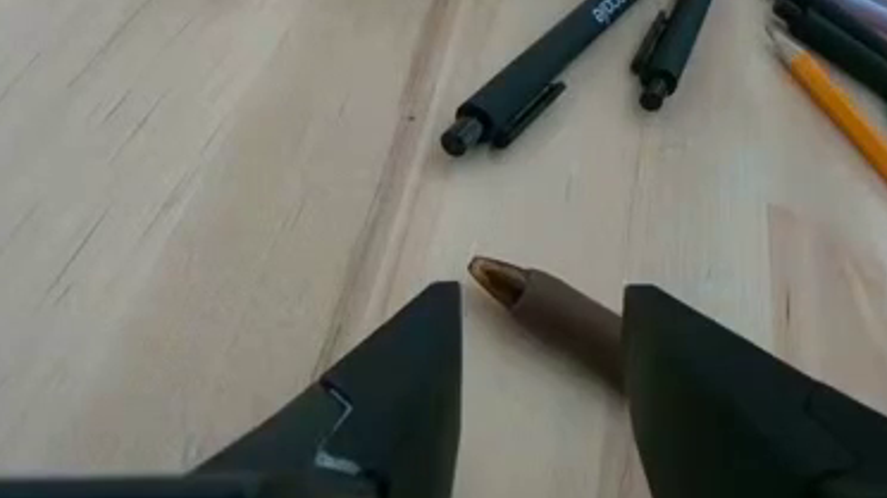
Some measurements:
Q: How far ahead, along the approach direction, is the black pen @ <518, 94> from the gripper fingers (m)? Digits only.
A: 0.073
